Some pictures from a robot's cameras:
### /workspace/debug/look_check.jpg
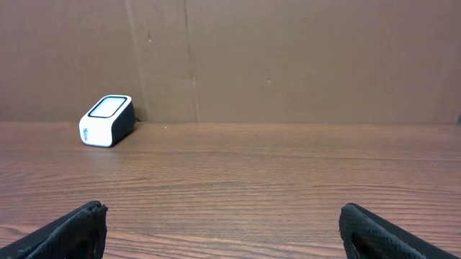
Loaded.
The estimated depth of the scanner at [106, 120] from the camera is 527 mm.
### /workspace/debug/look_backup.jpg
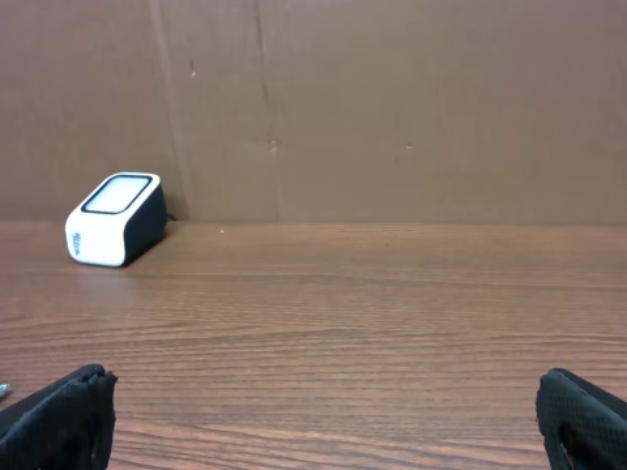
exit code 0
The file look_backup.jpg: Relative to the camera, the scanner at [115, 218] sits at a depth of 527 mm.
